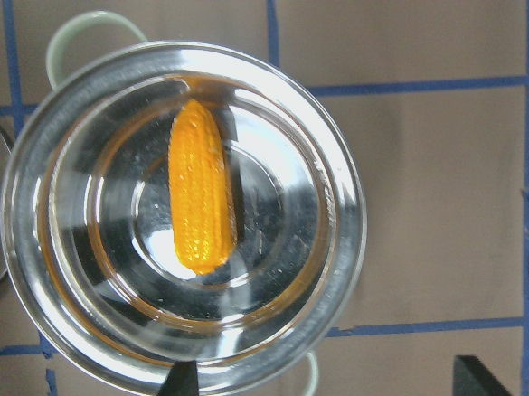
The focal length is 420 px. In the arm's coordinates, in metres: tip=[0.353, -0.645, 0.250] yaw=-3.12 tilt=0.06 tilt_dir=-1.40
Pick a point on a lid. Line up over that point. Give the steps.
Lid: pixel (103, 284)
Spot straight below the gripper: (311, 292)
Error right in the image ≈ -0.166 m
Error up in the image ≈ 0.001 m
Image right, in the arm's axes = (cos(yaw), sin(yaw)) = (cos(-3.12), sin(-3.12)) = (-1.000, -0.022)
Image up, in the arm's axes = (-sin(yaw), cos(yaw)) = (0.022, -1.000)
Move = error right × image right + error up × image up = -0.166 × (-1.000, -0.022) + 0.001 × (0.022, -1.000) = (0.166, 0.003) m
Goal = tip + move = (0.353, -0.645) + (0.166, 0.003) = (0.519, -0.642) m
Distance to move = √(0.166² + 0.003²) = 0.166 m
Lined up before the move (within 0.02 m)? 0.166 ≥ 0.02, so no
